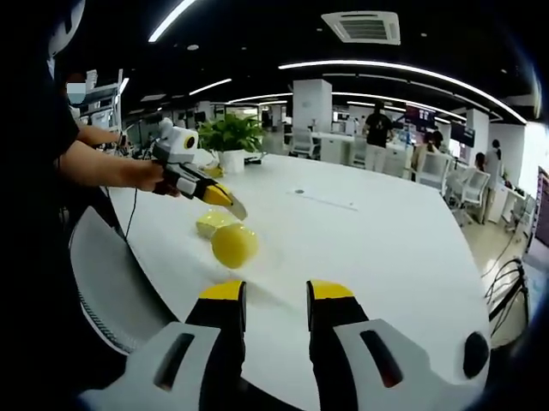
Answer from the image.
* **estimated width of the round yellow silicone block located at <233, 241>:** 7.2 cm
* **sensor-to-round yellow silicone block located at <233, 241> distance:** 27.9 cm
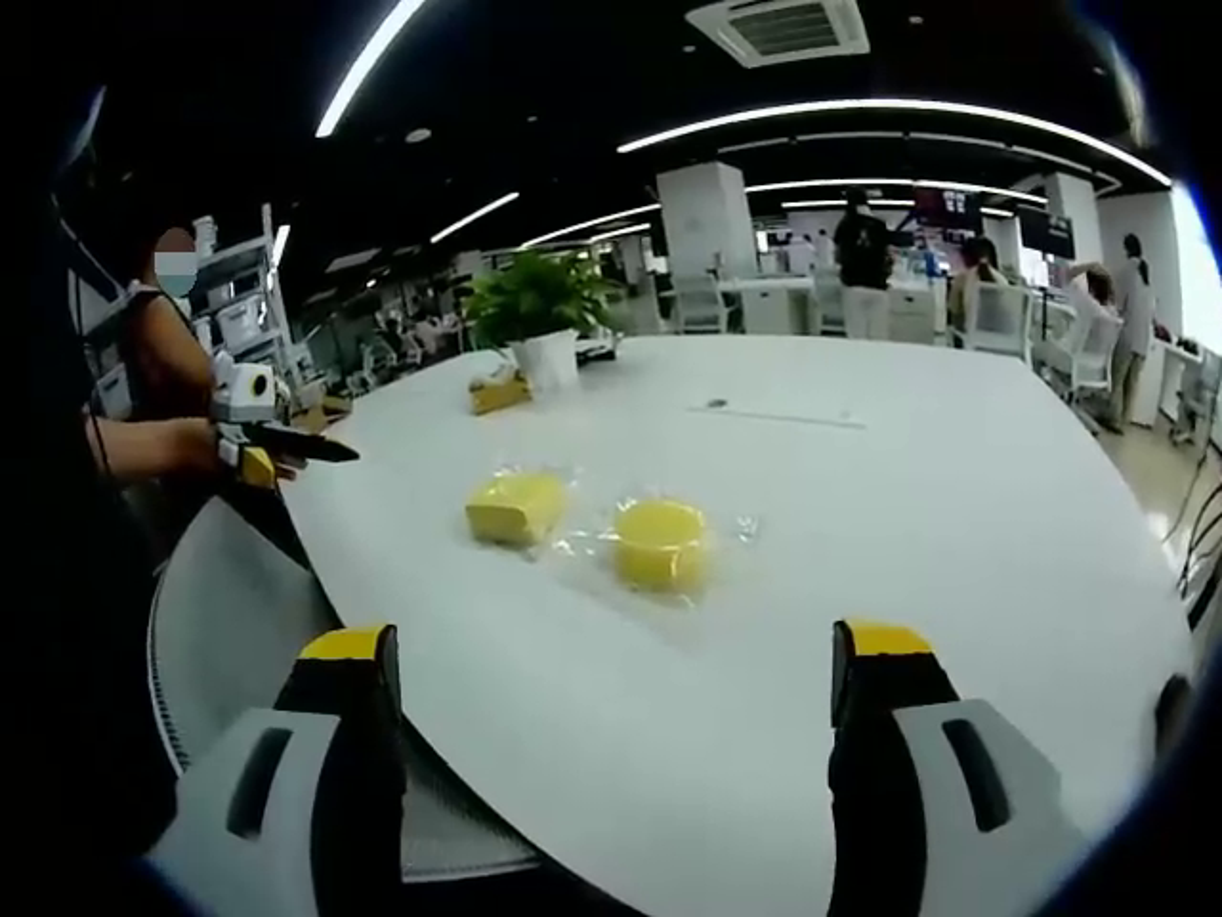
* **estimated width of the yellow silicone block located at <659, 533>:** 6.9 cm
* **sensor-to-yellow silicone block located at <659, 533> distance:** 31.3 cm
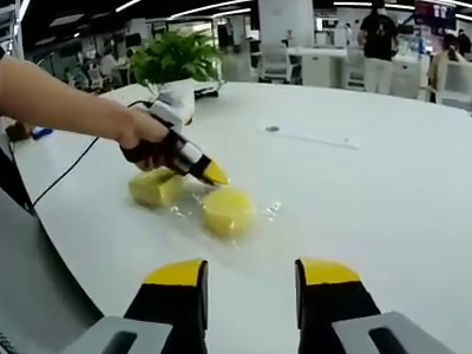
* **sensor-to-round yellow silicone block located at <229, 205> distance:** 35.3 cm
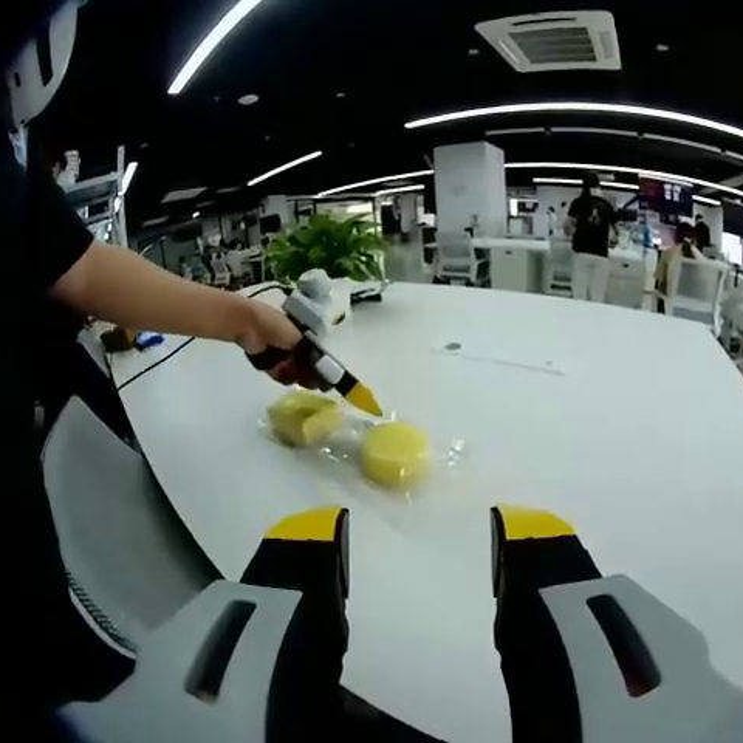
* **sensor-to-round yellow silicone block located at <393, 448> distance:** 35.6 cm
